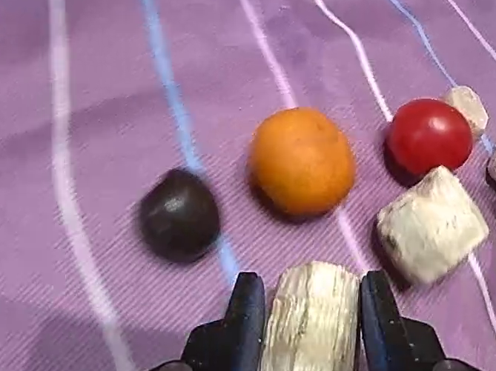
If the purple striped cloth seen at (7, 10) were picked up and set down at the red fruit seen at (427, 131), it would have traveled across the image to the right.
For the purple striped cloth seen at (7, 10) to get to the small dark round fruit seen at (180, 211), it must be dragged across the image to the right.
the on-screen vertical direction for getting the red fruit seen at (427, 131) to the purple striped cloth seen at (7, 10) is up
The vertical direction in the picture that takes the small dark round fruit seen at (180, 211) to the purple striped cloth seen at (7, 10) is up.
